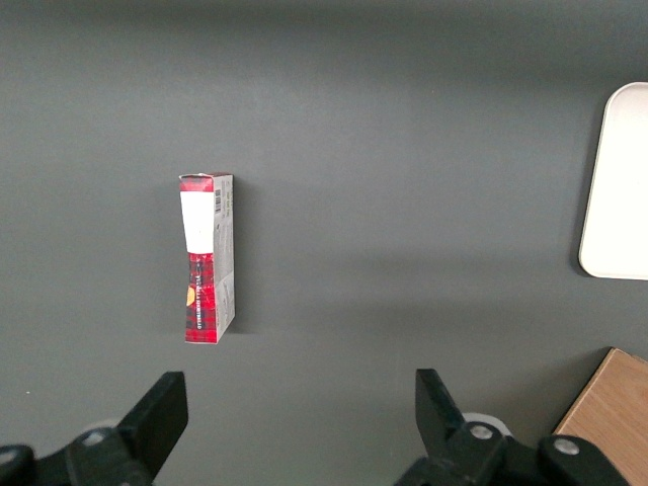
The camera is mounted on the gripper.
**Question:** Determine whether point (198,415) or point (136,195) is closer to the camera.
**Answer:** Point (136,195)

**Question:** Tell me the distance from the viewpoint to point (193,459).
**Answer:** 60.6 cm

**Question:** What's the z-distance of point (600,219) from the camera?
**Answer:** 53.0 cm

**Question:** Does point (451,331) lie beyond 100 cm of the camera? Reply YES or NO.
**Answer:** NO

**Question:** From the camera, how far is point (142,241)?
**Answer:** 53.5 cm

